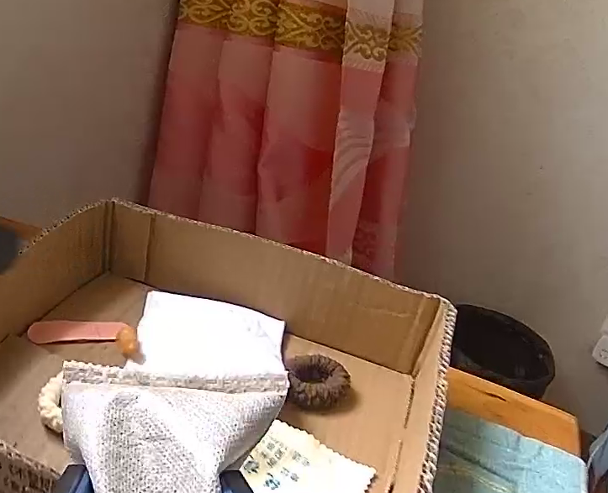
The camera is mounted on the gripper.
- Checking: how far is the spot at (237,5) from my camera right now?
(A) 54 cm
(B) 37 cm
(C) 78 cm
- (C) 78 cm
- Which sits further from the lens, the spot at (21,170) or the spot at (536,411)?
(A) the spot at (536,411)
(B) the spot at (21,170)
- (B) the spot at (21,170)
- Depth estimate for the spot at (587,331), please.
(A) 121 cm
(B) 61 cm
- (A) 121 cm
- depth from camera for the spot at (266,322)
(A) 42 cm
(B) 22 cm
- (A) 42 cm
